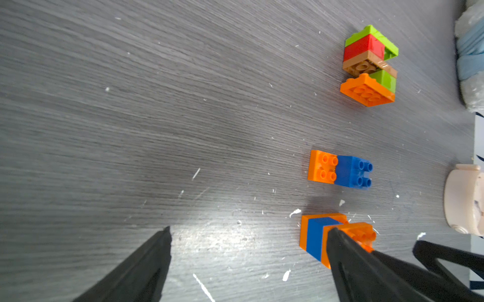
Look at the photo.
Query: The gripper tips — how far from the lego at (353, 168)? Measure in meters.
Result: The gap is 0.146m.
Query: Does aligning the hand with the block at (323, 161) involve moving right? True or false?
Result: True.
Query: find the forward offset of the block at (323, 161) from the fingertips along the gripper's axis
Measure in meters.
Result: Around 0.092m to go.
